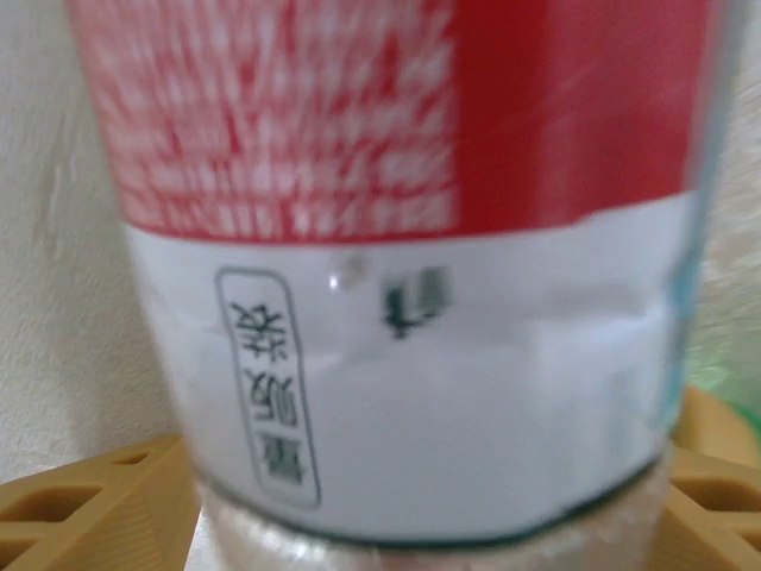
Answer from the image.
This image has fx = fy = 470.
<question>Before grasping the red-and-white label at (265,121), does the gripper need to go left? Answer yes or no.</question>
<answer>Yes</answer>
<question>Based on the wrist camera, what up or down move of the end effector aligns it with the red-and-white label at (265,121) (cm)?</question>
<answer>Up: 6.5 cm</answer>
